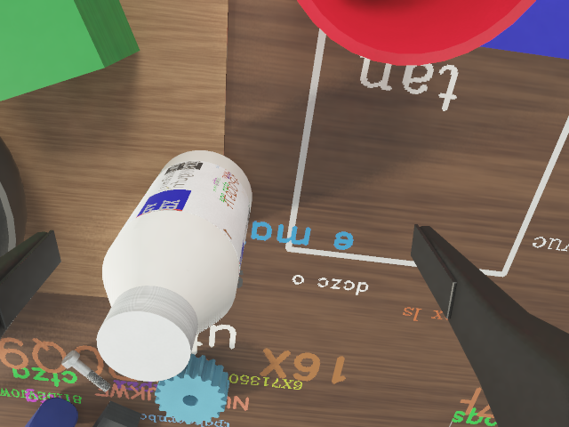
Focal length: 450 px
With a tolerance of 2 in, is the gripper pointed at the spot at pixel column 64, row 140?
no

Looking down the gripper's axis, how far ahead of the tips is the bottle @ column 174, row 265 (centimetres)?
2.8 cm

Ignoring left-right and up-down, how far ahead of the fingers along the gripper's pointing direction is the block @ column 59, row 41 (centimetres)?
7.4 cm

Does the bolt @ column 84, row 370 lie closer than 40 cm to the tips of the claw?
yes

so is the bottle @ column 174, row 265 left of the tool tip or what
yes

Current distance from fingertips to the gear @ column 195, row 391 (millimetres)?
209 mm

